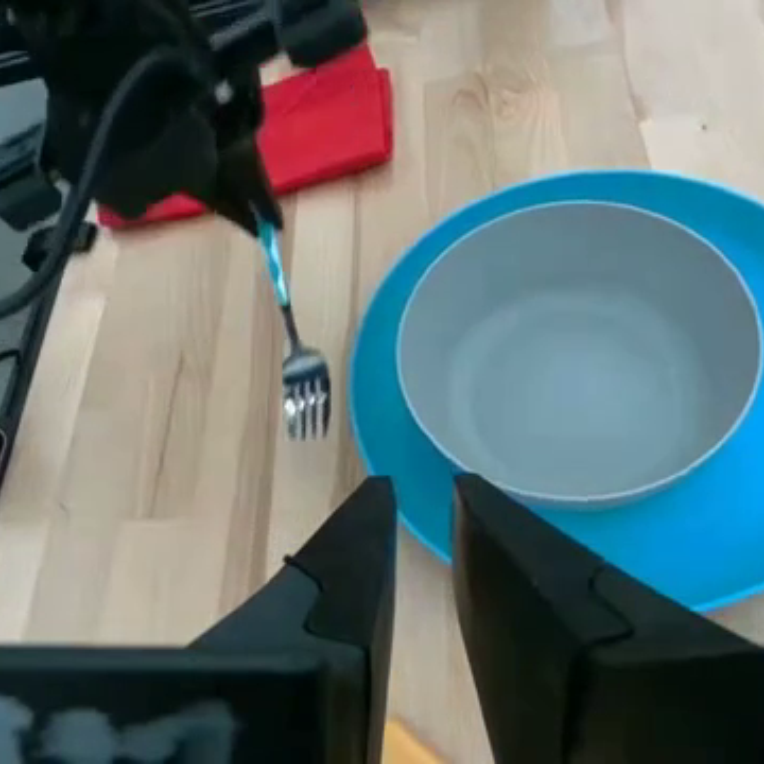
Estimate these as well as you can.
If the gripper were to line up with the bowl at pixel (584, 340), would it shift left or right?
=> right
In the wrist view, how should the gripper be shifted to sit in line with the plate at pixel (724, 533)?
=> right by 15.2 centimetres / down by 11.1 centimetres
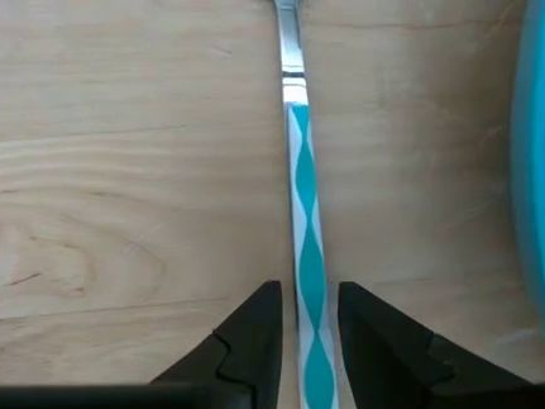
In the wrist view, how should the gripper be shifted to sit in line with the silver fork?
=> right by 0.2 centimetres / down by 1.7 centimetres
